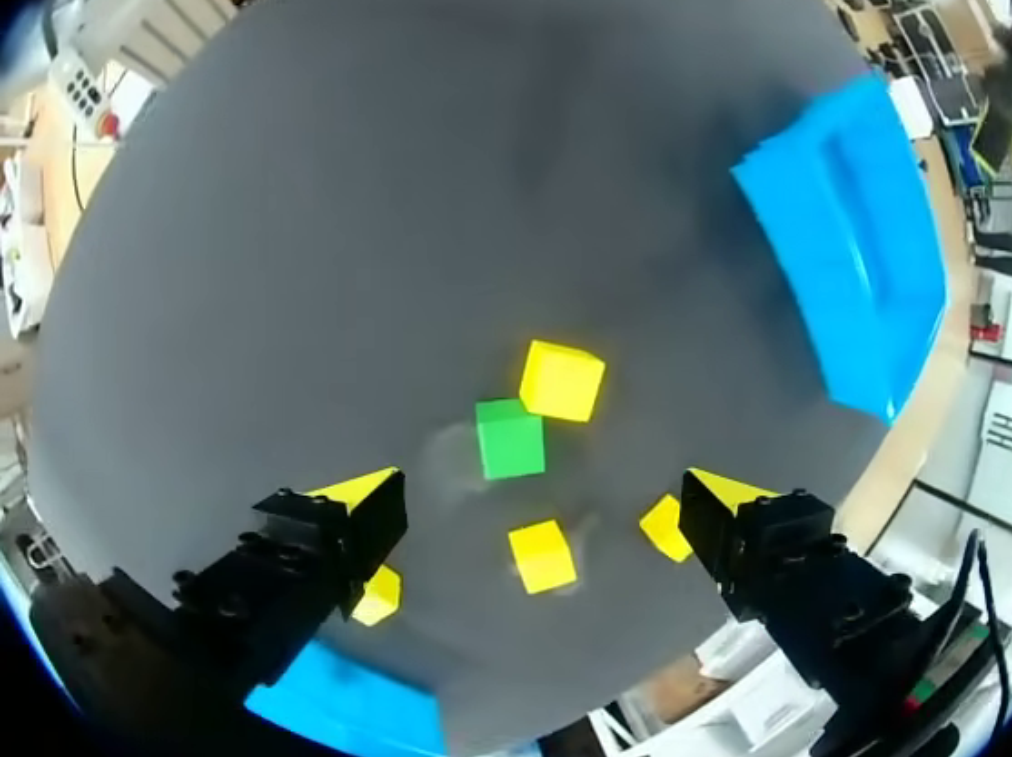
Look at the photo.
teleop here, will the green cube at (511, 438) fit between the pads at 5 centimeters open? Answer yes or no.
Answer: Yes
what depth is the green cube at (511, 438) at
(in centimeters)
Answer: Around 17.1 centimeters
